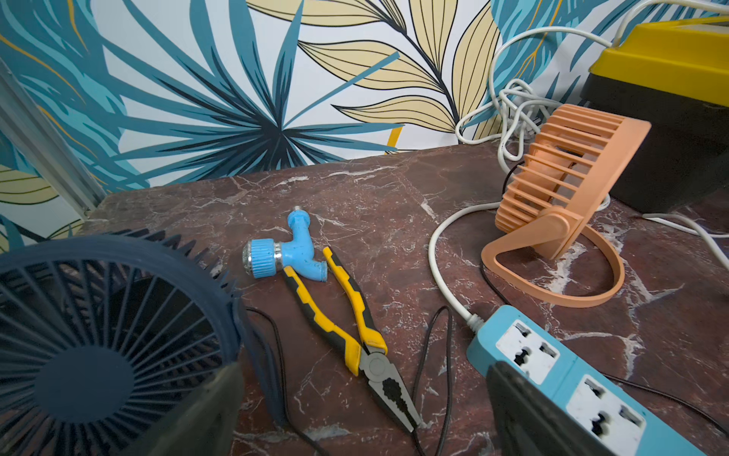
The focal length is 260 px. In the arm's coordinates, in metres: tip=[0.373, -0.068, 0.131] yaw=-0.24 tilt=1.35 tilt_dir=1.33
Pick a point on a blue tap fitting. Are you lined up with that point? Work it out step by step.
Blue tap fitting: pixel (292, 253)
Spot straight below the gripper: (363, 454)
Offset right in the image ~ -0.076 m
Offset up in the image ~ 0.149 m
Image right, in the arm's axes = (cos(yaw), sin(yaw)) = (cos(-0.24), sin(-0.24)) = (0.971, -0.238)
Image up, in the arm's axes = (-sin(yaw), cos(yaw)) = (0.238, 0.971)
Move = offset right * image right + offset up * image up = -0.076 * (0.971, -0.238) + 0.149 * (0.238, 0.971) = (-0.038, 0.163) m
Goal = tip + move = (0.373, -0.068) + (-0.038, 0.163) = (0.335, 0.095) m
Distance to move = sqrt((-0.038)**2 + 0.163**2) = 0.167 m
Lined up (within 0.02 m)? 0.167 >= 0.02, so no
